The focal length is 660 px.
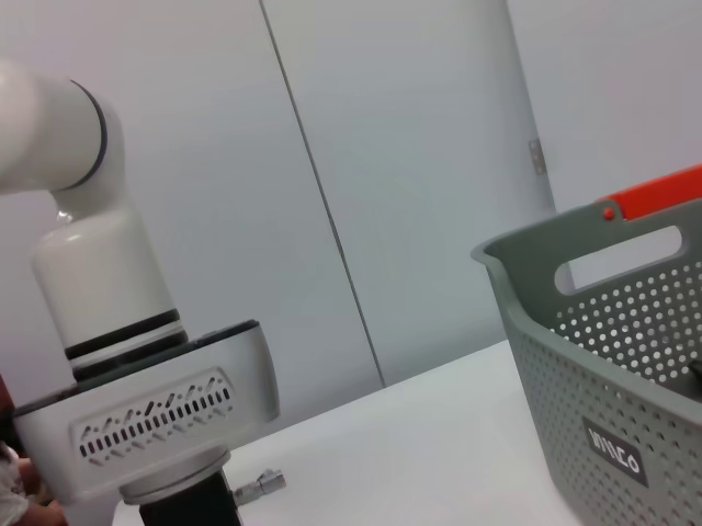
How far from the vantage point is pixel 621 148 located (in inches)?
26.30

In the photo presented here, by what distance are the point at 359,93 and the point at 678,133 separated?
34.3cm

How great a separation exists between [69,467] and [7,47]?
1.771ft

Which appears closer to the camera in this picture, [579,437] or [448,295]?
[579,437]

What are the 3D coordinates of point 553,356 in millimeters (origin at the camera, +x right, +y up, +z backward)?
(115, -53, -392)

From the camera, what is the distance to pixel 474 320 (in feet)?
2.76

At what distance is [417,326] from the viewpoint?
82.9 cm

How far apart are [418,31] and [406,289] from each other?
30.5cm

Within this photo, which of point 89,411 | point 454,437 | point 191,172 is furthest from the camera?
point 191,172

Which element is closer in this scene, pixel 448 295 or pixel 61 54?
pixel 61 54

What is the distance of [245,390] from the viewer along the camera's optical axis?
328 mm

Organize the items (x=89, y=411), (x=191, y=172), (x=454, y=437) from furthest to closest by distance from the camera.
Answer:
(x=191, y=172), (x=454, y=437), (x=89, y=411)

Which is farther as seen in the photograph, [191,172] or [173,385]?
[191,172]

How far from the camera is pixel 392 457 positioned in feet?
2.07

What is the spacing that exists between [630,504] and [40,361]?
61.3cm

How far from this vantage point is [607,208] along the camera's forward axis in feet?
1.69

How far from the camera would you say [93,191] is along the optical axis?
0.35 metres

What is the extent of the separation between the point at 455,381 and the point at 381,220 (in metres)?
0.21

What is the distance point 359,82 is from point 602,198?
0.35 m

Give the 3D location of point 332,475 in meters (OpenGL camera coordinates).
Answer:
(-0.024, -0.199, -0.633)

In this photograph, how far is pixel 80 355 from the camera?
1.082 ft

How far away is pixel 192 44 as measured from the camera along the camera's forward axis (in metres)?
0.73

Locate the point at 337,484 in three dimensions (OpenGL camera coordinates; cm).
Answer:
(-1.9, -20.1, -61.3)
